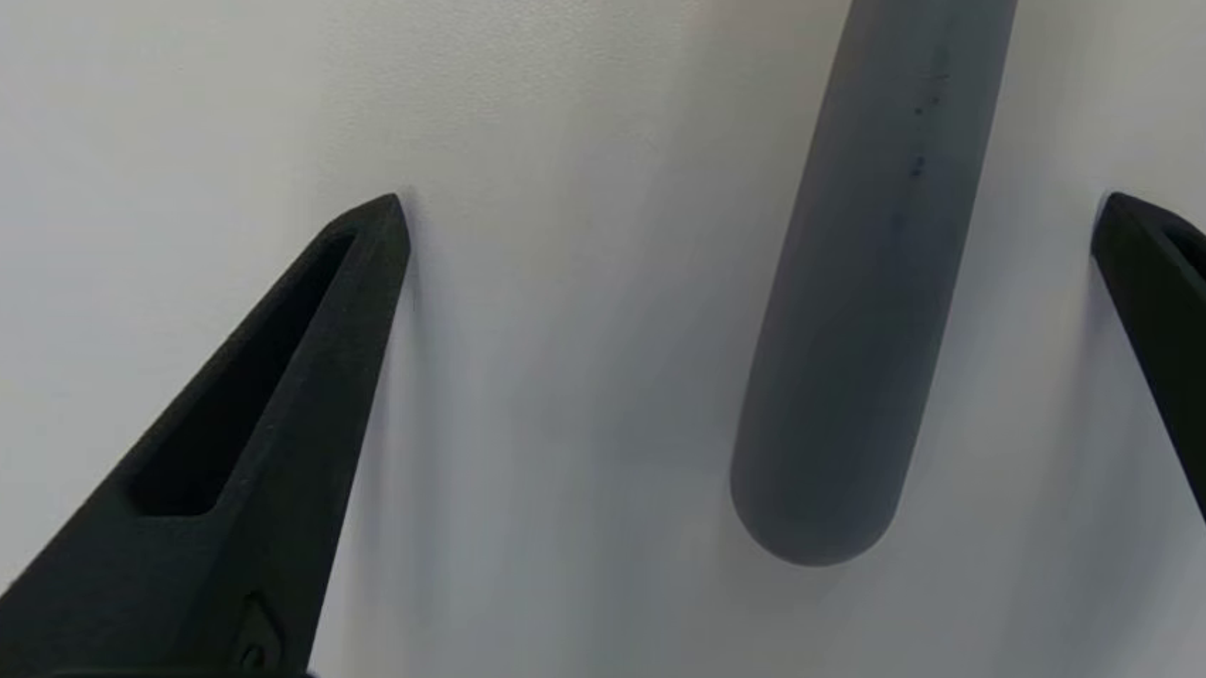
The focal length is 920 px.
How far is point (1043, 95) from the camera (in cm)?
12.0
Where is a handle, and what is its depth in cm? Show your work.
Location: (872, 249)
Edge pixels: (790, 223), (958, 263)
Apparent span = √((958 − 790)² + (263 − 223)²) = 173 px
Real span ≈ 2.1 cm
Distance = focal length × real span ÷ apparent span = 920 × 2.1 ÷ 173 = 11.2 cm
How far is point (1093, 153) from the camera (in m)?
0.12
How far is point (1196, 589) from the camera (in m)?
0.15
